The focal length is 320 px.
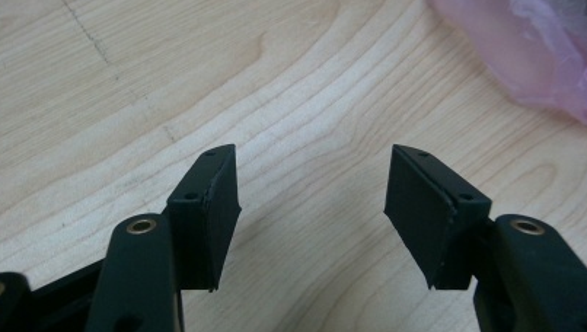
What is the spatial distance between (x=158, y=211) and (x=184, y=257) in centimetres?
5.1

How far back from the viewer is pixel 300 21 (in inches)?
6.52

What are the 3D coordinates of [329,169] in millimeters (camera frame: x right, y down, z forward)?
(15, 1, 127)

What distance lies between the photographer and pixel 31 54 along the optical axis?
0.154 metres

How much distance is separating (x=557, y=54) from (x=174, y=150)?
180mm

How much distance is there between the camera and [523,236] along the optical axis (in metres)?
0.065

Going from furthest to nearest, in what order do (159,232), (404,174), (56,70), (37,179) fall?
(56,70), (37,179), (404,174), (159,232)

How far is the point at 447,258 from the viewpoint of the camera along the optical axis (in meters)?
0.075

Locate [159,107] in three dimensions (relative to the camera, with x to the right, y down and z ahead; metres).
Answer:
(-0.060, -0.027, 0.141)

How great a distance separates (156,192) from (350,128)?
83mm

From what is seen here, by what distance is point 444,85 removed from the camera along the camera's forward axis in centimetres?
14.7

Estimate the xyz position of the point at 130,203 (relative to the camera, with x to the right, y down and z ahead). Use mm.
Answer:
(-63, 14, 120)

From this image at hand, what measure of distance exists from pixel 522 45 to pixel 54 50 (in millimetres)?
230

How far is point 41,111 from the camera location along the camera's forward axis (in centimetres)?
13.9

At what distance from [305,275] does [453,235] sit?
0.054 meters

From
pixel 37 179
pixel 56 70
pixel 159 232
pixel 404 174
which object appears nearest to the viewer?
pixel 159 232

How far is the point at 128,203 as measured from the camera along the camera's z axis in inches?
4.74

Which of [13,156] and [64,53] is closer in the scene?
[13,156]

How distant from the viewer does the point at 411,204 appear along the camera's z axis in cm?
8.8

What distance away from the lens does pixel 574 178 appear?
0.126m

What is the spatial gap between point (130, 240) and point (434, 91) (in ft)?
0.450

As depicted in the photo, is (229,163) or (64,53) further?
(64,53)

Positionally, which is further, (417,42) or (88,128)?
(417,42)
